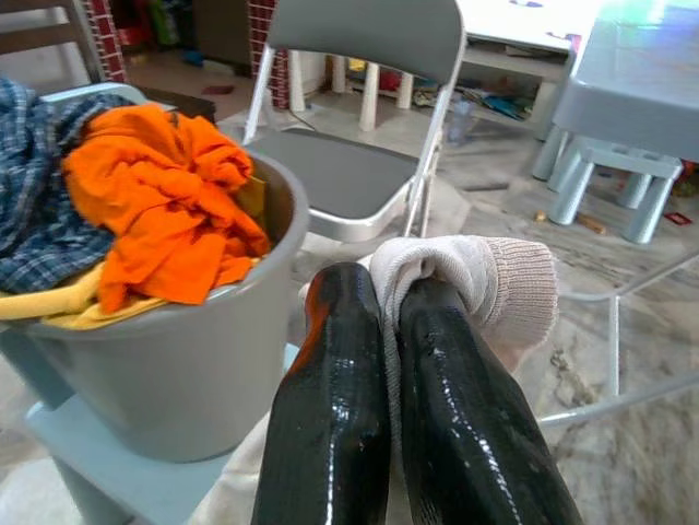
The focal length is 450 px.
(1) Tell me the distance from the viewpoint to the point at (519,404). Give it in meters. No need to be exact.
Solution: about 0.06 m
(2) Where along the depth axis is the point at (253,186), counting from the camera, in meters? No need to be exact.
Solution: about 0.54 m
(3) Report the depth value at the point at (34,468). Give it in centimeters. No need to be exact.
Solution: about 81 cm
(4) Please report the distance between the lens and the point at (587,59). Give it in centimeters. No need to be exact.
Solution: about 45 cm
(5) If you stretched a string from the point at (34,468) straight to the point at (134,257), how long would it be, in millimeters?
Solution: about 735 mm
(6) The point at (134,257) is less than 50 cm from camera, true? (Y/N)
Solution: Y
